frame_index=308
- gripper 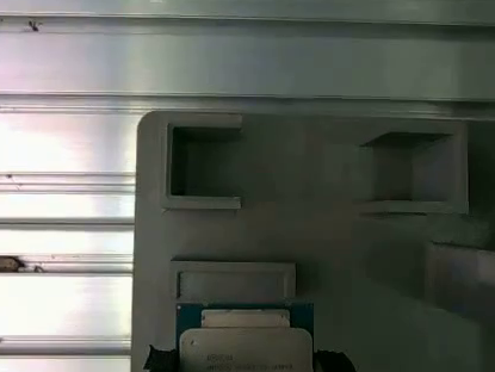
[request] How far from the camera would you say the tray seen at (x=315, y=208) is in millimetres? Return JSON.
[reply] {"result_mm": 231}
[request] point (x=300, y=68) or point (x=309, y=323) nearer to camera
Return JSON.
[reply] {"result": "point (x=309, y=323)"}
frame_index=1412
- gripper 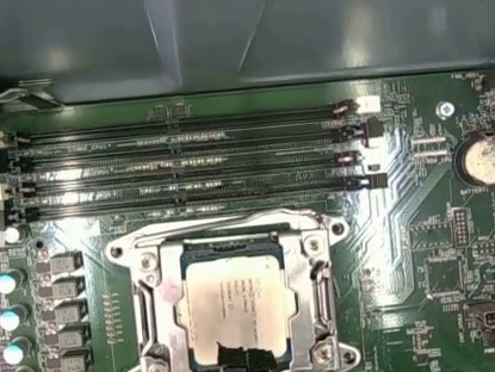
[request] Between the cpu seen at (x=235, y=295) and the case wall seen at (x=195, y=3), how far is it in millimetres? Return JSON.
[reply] {"result_mm": 123}
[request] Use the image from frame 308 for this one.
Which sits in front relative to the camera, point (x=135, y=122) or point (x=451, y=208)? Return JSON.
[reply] {"result": "point (x=451, y=208)"}
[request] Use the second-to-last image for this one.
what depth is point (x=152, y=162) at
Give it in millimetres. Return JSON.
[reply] {"result_mm": 225}
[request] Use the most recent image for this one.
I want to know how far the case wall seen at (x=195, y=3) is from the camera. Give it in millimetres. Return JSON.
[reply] {"result_mm": 108}
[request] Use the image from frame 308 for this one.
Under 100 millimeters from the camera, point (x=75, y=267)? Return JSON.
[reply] {"result": false}
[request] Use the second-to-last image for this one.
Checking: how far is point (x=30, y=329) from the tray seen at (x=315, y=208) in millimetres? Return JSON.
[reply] {"result_mm": 151}
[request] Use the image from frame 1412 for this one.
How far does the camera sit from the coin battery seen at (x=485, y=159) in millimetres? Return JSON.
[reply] {"result_mm": 208}
